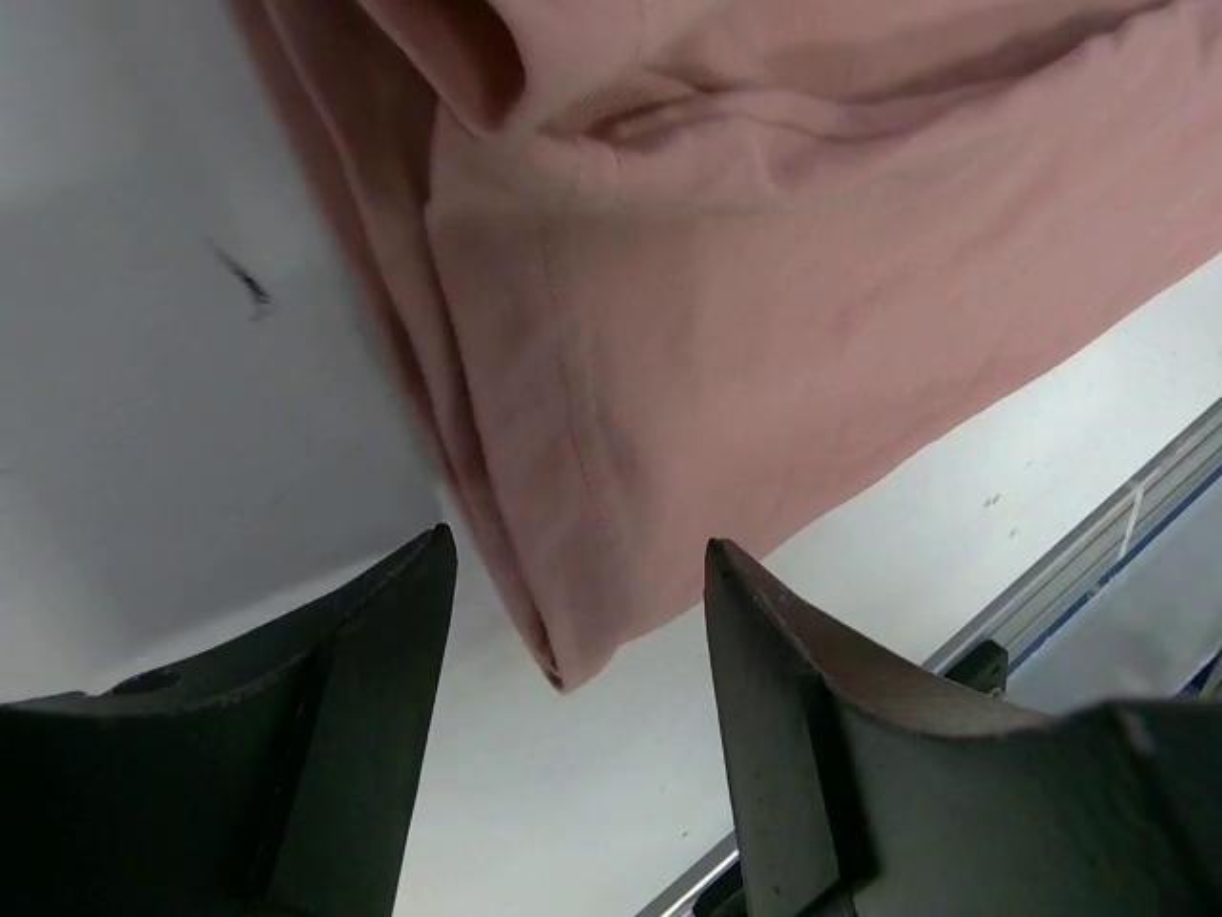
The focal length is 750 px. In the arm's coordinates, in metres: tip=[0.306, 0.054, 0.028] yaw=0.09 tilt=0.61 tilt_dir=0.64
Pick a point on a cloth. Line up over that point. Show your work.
Cloth: pixel (697, 258)
Spot straight below the gripper: (542, 509)
Gap right in the picture ≈ 0.037 m
Gap up in the picture ≈ 0.049 m
Picture right, in the arm's axes = (cos(yaw), sin(yaw)) = (cos(0.09), sin(0.09)) = (0.996, 0.090)
Picture up, in the arm's axes = (-sin(yaw), cos(yaw)) = (-0.090, 0.996)
Move = gap right · picture right + gap up · picture up = 0.037 · (0.996, 0.090) + 0.049 · (-0.090, 0.996) = (0.032, 0.052) m
Goal = tip + move = (0.306, 0.054) + (0.032, 0.052) = (0.338, 0.106) m
Distance to move = √(0.032² + 0.052²) = 0.061 m
Lined up already (within 0.02 m)? 0.061 ≥ 0.02, so no
